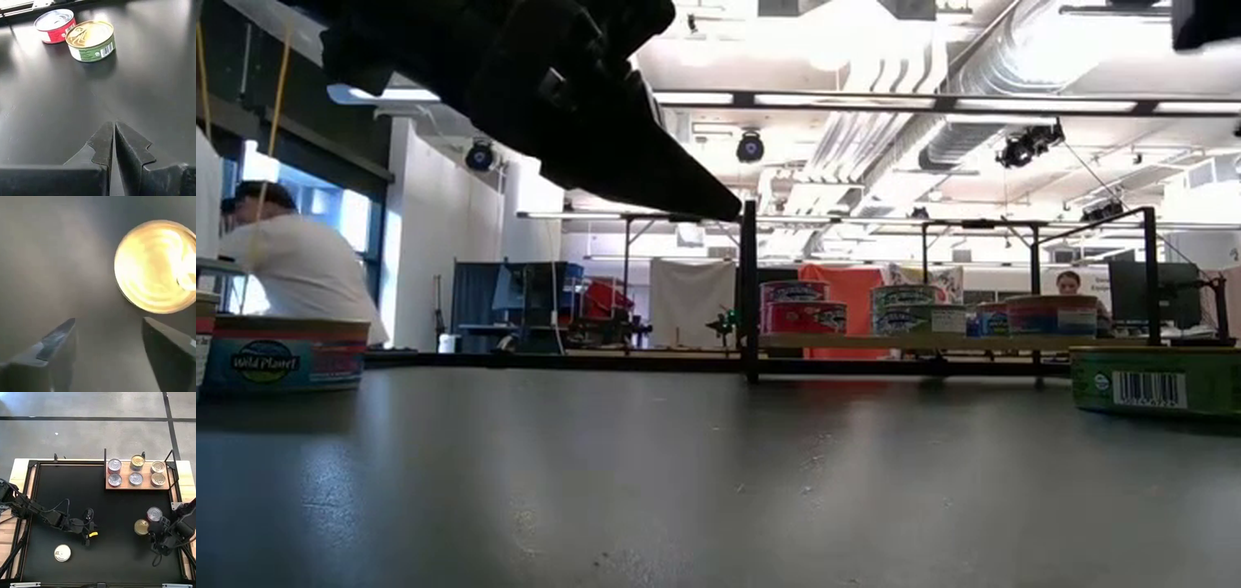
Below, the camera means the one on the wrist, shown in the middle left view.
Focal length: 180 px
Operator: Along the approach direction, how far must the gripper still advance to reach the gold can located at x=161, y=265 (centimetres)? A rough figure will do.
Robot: 7
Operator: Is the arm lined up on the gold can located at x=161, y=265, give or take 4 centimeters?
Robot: nope
